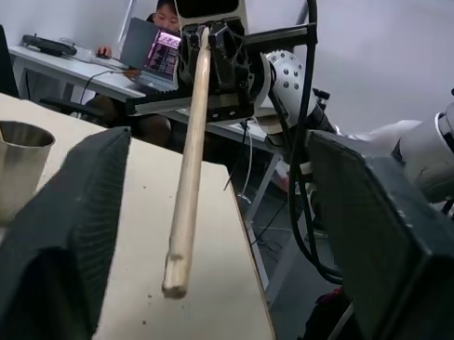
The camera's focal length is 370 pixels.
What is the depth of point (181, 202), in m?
0.09
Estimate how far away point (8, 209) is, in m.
0.35
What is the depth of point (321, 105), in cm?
33.8
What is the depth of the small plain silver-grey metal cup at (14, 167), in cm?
35.5
